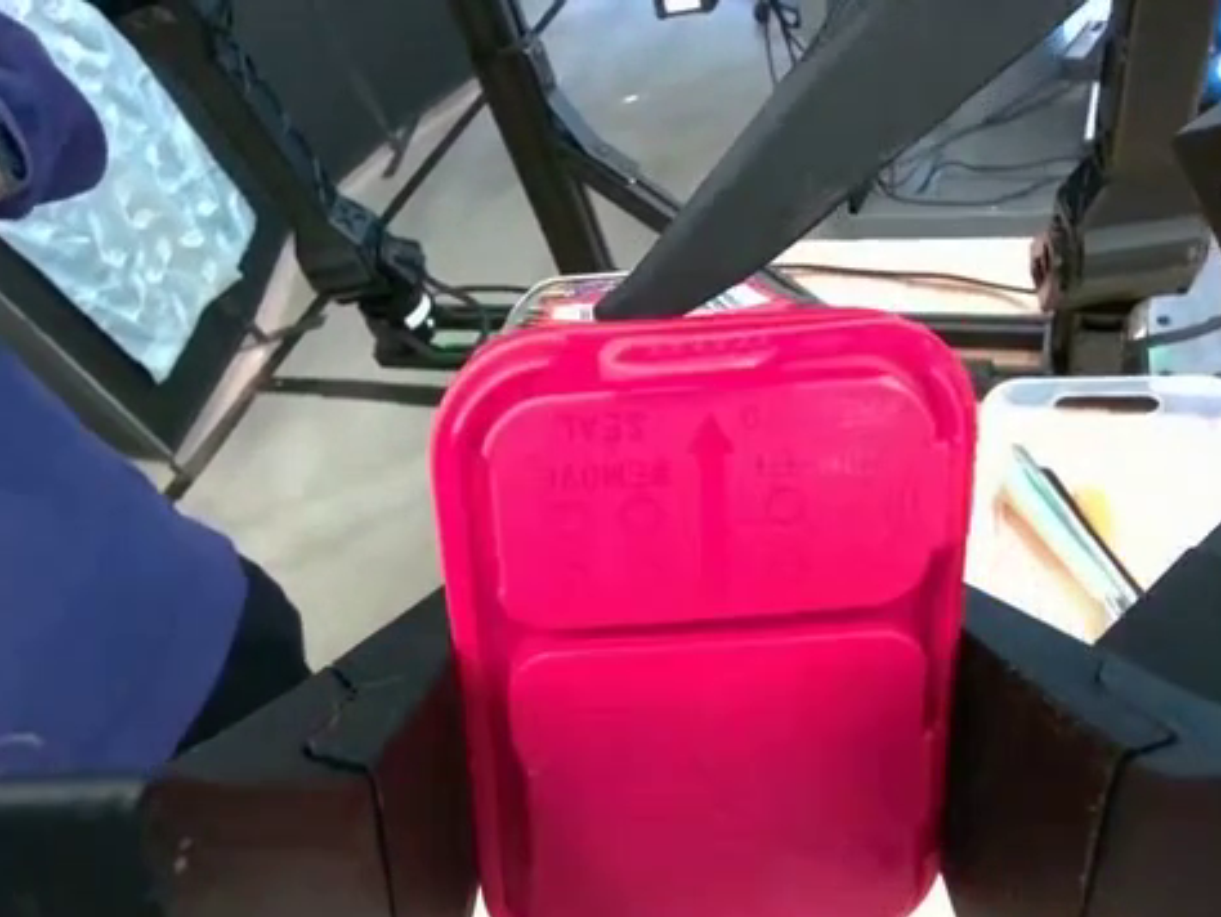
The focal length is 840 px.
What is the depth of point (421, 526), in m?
1.927
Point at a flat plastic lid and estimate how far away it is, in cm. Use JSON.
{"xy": [696, 606], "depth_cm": 6.8}
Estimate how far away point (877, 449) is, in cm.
6.6
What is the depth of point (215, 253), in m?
2.527
